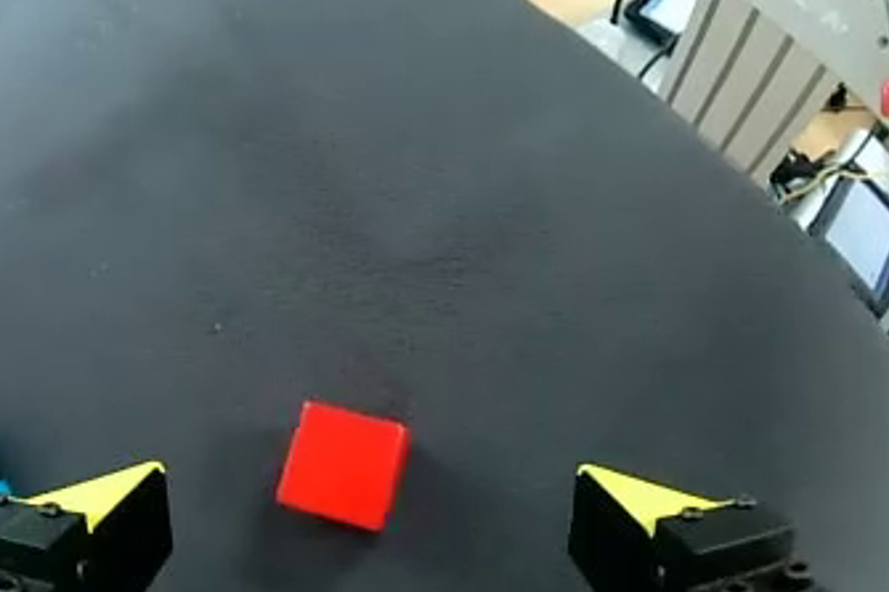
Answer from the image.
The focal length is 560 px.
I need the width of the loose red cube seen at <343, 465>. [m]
0.032

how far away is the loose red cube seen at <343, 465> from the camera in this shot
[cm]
15.1

